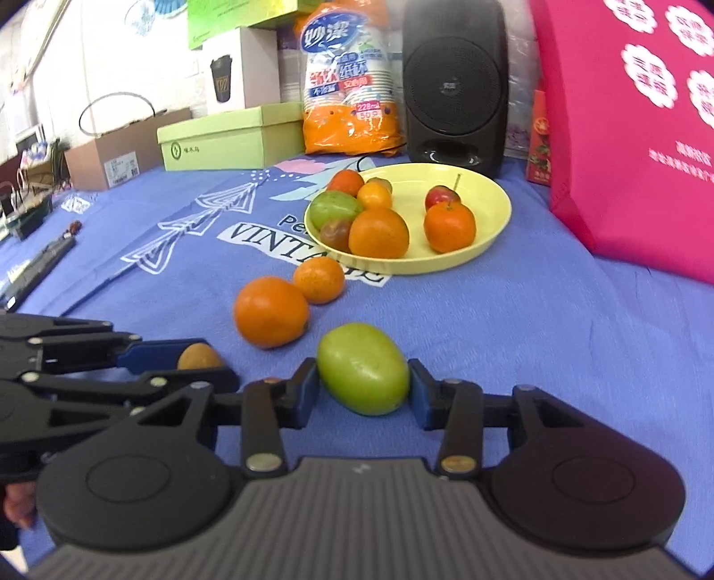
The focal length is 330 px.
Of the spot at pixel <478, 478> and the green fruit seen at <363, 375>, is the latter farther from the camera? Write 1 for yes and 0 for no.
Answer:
1
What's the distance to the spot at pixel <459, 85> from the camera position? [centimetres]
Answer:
30.8 cm
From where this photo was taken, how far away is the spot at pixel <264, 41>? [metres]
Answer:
0.437 m
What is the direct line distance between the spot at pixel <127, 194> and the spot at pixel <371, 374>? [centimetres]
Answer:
57.8 cm
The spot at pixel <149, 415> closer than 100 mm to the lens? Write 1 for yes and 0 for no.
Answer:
1
